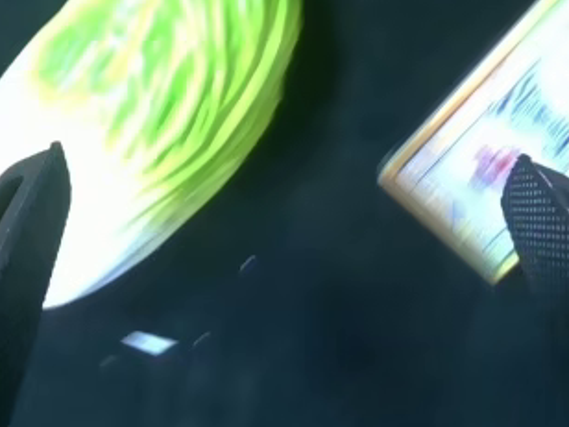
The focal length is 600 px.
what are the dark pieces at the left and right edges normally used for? gripping and picking things up
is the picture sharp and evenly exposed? no, it's blurry and the bright objects are blown out against a dark surface.
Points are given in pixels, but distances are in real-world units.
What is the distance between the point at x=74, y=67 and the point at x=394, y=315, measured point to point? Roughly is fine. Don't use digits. Sixteen centimetres
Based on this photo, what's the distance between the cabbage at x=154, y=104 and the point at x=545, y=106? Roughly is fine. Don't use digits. Fourteen centimetres
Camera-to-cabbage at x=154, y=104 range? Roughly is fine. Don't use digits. Nineteen centimetres
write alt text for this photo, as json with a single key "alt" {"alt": "blurry wrist-camera view of a pale green leafy vegetable and a light box-like item on a dark surface, with gripper fingers at the left and right edges"}
